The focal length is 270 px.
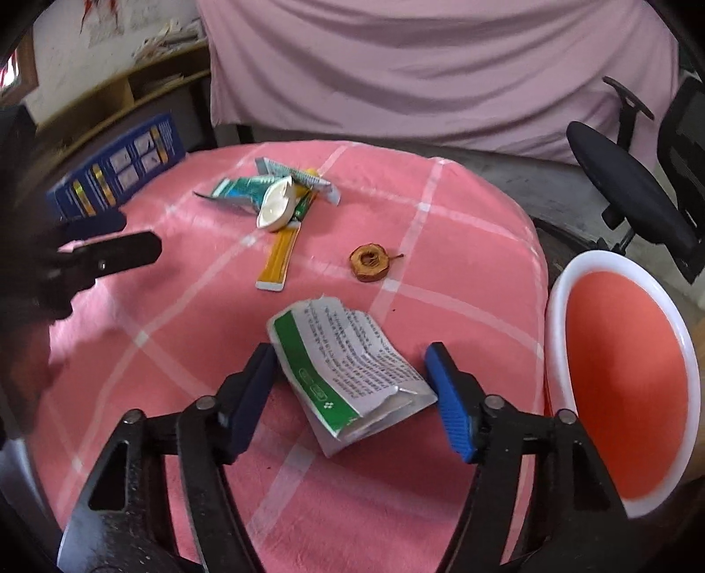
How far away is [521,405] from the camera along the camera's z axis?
0.344ft

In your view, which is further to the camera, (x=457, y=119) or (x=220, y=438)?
(x=457, y=119)

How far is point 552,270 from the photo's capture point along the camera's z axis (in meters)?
0.770

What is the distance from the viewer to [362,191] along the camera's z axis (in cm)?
22.7

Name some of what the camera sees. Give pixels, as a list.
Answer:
- small brown dried fruit ring [369, 263]

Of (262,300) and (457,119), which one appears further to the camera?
(457,119)

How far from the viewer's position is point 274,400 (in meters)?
0.105

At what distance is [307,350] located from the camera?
0.111 metres

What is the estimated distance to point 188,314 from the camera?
0.433 feet

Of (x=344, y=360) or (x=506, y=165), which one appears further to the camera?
(x=506, y=165)

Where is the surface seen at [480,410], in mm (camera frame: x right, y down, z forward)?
(41, 40, 70)

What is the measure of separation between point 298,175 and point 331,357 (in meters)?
0.160

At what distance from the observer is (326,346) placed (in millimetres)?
113

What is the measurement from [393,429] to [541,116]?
0.995 metres

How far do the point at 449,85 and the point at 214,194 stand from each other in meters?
0.858

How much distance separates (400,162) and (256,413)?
0.862 ft

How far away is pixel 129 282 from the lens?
14.6 cm

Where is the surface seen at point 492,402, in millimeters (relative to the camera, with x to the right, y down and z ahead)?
(47, 39, 72)
